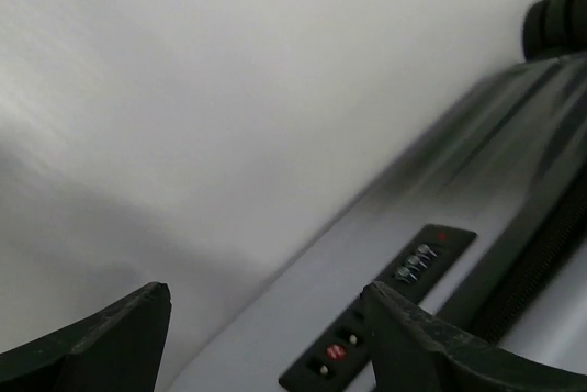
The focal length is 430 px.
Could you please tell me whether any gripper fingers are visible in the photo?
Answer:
Yes, they are.
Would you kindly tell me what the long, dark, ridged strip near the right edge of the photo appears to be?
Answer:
It appears to be a zipper.
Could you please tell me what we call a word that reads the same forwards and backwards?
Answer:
A word that reads the same in both directions is called a palindrome.
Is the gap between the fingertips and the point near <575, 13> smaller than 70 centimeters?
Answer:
Yes.
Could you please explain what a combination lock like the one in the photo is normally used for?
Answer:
It is normally used to keep something securely closed until the right code is entered.
